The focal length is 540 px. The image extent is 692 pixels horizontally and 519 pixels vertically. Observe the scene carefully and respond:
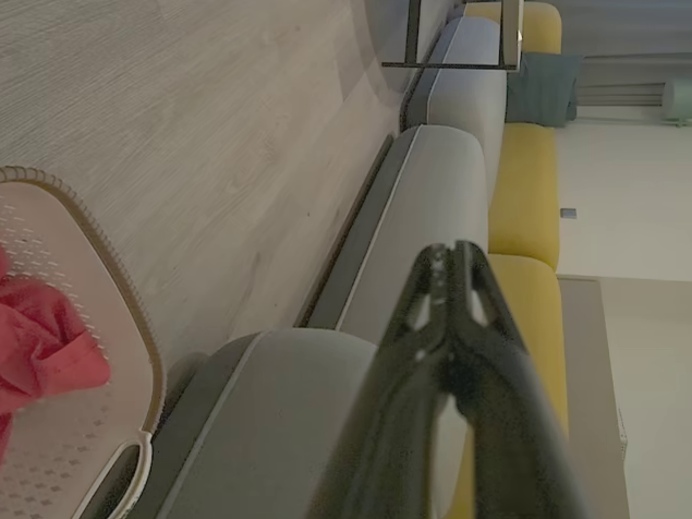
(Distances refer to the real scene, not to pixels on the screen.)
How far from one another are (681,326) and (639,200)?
824mm

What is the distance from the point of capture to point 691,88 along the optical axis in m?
3.449

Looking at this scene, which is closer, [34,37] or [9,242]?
[9,242]

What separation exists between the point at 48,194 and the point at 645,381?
8.926ft

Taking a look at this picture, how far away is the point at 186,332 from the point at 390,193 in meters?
0.802

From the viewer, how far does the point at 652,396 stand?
2407 millimetres

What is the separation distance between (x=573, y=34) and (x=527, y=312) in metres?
2.740

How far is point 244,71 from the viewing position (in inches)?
36.90

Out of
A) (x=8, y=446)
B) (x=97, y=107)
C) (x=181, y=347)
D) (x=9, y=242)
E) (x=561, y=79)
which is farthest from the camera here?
(x=561, y=79)

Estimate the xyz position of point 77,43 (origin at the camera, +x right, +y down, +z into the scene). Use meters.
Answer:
(-0.288, -0.237, 0.614)

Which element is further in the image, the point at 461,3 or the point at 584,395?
the point at 461,3

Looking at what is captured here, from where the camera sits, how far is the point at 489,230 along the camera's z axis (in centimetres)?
224.0

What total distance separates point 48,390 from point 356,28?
4.079 ft

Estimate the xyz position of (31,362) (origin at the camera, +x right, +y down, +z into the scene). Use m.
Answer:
(-0.252, 0.081, 0.502)

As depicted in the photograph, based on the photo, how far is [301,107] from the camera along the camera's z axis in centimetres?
116.2

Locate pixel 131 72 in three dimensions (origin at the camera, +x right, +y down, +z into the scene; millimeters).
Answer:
(-262, -232, 692)

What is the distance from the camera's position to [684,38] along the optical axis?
11.112 ft

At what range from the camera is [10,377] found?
0.499 meters

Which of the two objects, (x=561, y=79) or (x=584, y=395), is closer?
(x=584, y=395)

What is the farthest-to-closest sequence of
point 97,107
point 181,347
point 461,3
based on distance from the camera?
point 461,3 → point 181,347 → point 97,107

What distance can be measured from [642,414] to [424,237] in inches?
68.78

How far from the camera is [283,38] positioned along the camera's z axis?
1.054 meters

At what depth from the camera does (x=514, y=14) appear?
1518 mm
